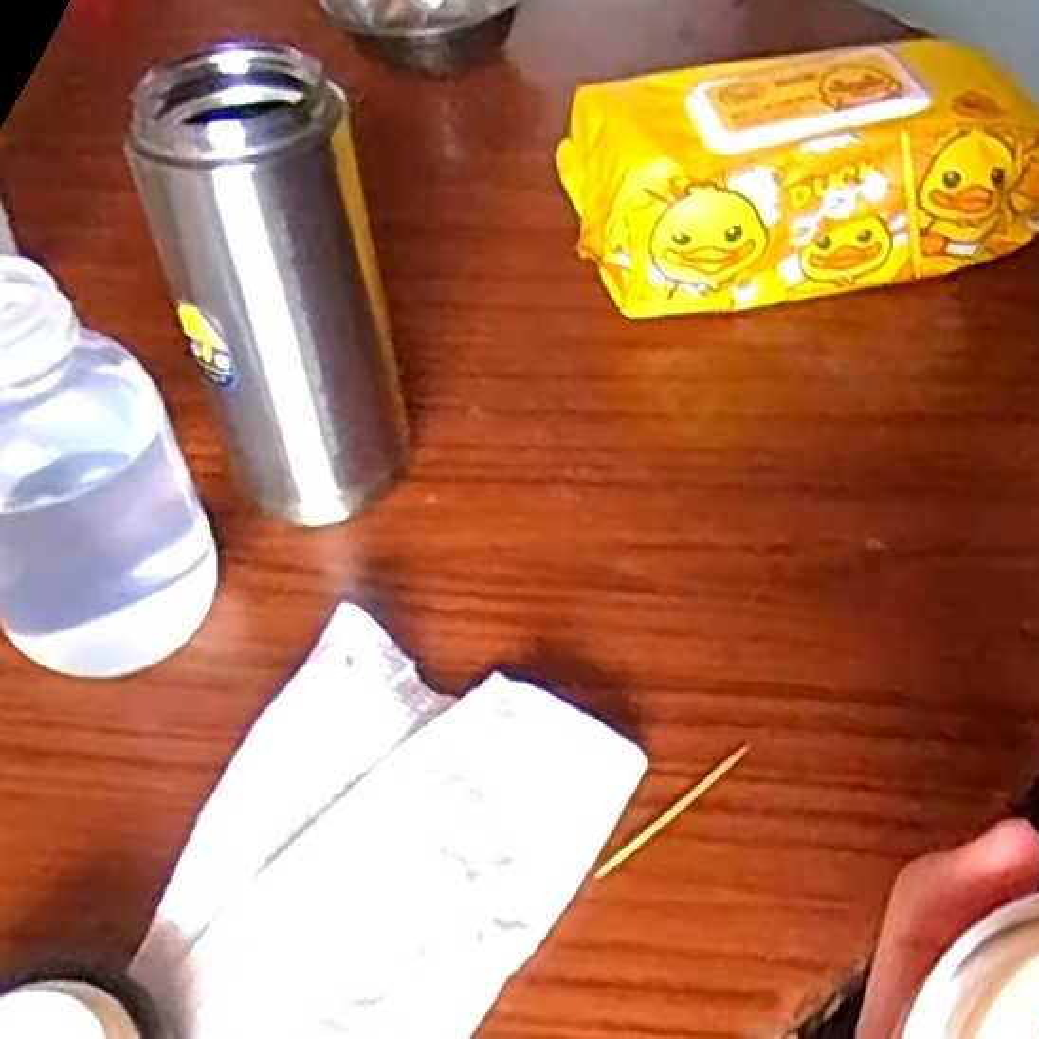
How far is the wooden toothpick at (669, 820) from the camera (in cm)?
35.3
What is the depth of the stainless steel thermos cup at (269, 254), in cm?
42.5
